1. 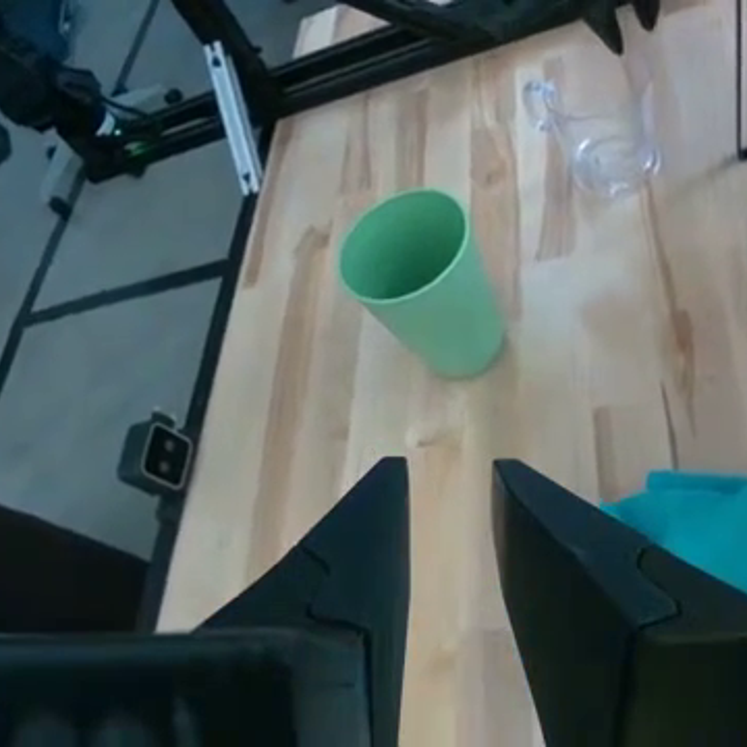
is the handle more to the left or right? right
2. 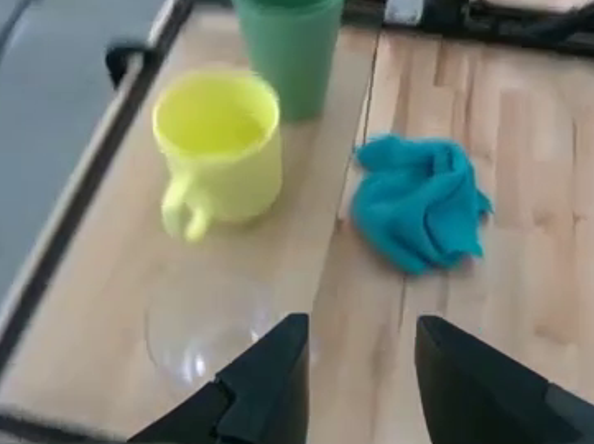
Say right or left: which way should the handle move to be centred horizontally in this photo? right
